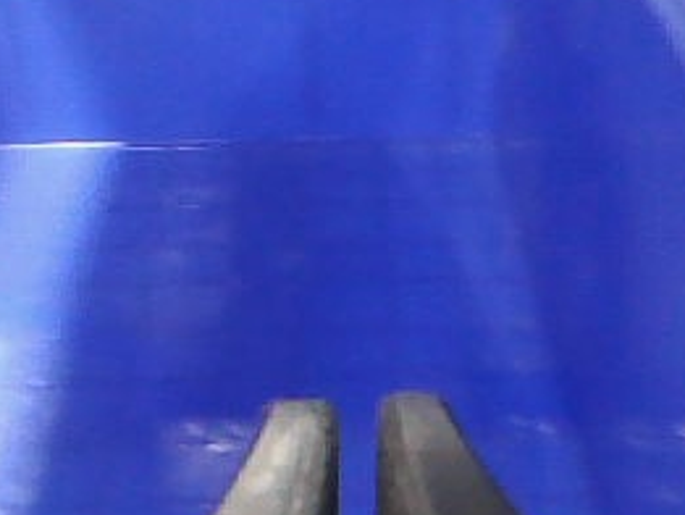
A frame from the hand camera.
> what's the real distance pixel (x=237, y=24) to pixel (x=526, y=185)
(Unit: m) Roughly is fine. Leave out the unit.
0.16
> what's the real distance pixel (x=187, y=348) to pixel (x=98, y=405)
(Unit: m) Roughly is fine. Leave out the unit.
0.04
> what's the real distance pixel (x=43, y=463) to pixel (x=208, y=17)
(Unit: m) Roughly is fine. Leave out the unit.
0.24
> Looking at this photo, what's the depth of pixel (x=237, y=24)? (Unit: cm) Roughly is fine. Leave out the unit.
59
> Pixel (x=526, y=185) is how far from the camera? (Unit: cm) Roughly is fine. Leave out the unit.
53
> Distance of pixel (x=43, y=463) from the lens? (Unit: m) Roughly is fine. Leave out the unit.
0.43
